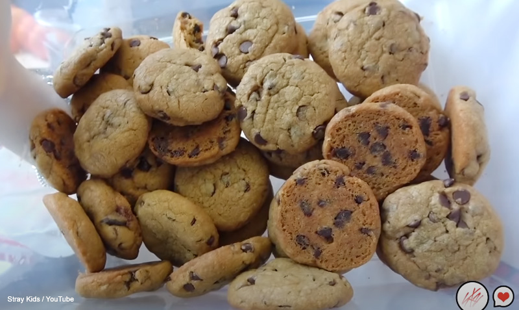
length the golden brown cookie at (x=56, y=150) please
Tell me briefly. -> 5.0 cm.
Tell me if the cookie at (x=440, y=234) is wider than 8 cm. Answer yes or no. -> No.
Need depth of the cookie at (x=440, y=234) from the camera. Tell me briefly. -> Depth: 35.5 cm.
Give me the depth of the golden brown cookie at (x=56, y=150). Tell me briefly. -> Close to 40.0 cm.
